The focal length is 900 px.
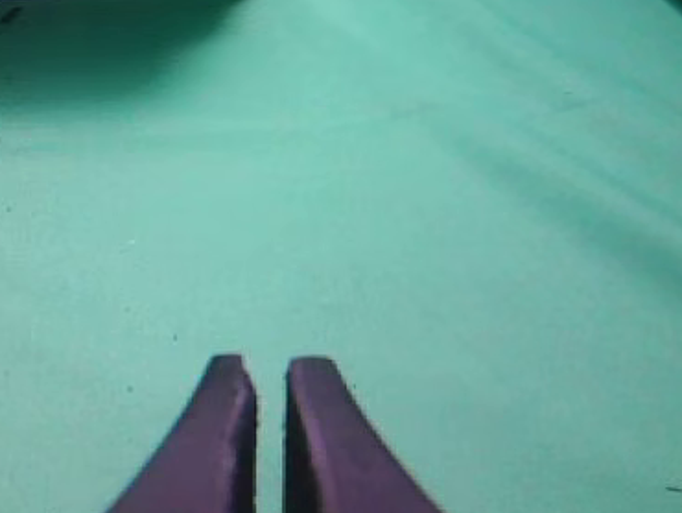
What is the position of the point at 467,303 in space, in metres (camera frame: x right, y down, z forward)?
(0.040, 0.015, 0.300)

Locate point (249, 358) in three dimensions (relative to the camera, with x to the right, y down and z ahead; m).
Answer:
(-0.028, 0.032, 0.285)

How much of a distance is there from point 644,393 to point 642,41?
0.200 meters

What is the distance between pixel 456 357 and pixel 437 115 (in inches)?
4.95

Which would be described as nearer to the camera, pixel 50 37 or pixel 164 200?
pixel 164 200

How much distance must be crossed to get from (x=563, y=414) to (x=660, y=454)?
26 mm

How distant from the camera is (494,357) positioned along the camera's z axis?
0.284 metres

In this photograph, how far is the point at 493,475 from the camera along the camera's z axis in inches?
10.11

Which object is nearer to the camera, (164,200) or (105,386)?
(105,386)

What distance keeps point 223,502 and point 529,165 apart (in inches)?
11.17

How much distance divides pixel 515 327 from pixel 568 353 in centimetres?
1.7

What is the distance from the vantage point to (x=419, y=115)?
37.4 cm

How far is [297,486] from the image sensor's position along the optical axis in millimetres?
101

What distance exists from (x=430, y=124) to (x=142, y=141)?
0.390 feet

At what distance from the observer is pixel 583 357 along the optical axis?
284mm

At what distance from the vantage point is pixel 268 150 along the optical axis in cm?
35.9

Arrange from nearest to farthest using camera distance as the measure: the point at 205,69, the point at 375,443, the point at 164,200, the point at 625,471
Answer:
1. the point at 375,443
2. the point at 625,471
3. the point at 164,200
4. the point at 205,69

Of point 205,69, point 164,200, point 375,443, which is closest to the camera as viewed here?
point 375,443

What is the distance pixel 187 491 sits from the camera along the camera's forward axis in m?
0.084

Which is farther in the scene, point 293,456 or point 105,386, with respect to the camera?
point 105,386

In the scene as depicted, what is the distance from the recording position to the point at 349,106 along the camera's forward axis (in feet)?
1.246

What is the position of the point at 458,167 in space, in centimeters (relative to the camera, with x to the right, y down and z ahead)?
(4.5, -3.4, 34.9)

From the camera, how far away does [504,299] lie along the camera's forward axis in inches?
11.82
